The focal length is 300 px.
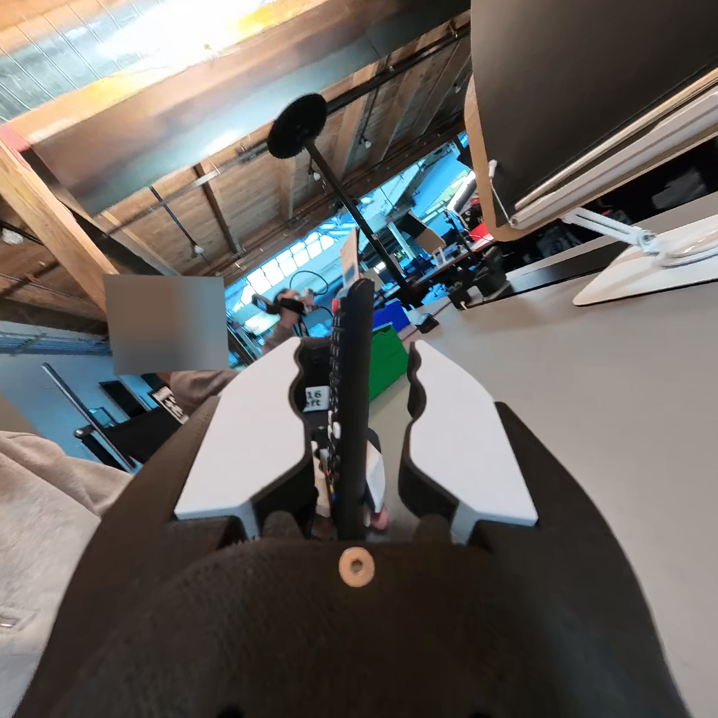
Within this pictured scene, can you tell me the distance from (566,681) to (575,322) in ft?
1.362

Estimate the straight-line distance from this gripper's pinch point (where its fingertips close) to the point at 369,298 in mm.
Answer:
24

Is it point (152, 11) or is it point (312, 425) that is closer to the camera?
point (312, 425)

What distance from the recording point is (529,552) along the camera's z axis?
57 millimetres

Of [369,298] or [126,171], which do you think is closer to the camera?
[369,298]

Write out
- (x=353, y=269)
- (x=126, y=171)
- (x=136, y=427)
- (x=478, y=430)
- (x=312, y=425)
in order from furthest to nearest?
1. (x=126, y=171)
2. (x=353, y=269)
3. (x=136, y=427)
4. (x=312, y=425)
5. (x=478, y=430)

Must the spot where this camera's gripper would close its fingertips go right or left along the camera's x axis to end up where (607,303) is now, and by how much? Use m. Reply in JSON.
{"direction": "right", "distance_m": 0.296}

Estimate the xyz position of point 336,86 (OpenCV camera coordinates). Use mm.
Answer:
(-291, -3566, 3938)

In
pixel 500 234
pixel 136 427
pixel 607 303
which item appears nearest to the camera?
pixel 607 303

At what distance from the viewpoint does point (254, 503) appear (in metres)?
0.064

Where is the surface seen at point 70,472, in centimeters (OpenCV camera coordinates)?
(-32.2, 12.7, 33.6)

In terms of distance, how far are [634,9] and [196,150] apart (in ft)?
8.535

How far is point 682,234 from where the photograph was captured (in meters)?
0.370

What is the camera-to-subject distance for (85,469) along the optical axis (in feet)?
1.218

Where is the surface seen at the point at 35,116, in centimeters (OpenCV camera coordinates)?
(-184.7, -138.2, 171.9)

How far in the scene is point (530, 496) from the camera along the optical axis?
0.067 metres

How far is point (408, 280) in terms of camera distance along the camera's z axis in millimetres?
4587

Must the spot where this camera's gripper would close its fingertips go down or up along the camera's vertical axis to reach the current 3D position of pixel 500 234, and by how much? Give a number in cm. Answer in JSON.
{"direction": "up", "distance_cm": 16.7}

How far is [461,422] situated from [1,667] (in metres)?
0.312

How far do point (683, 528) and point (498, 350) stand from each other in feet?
1.042

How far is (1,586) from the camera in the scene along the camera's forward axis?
214mm

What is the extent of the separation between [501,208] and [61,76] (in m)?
2.273

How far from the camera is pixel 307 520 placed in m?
0.230

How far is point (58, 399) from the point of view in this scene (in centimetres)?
359.0

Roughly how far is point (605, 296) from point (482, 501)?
41.8 cm

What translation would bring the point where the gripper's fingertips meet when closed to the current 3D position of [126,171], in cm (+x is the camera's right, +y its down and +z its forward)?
(-154.0, -123.6, 184.8)
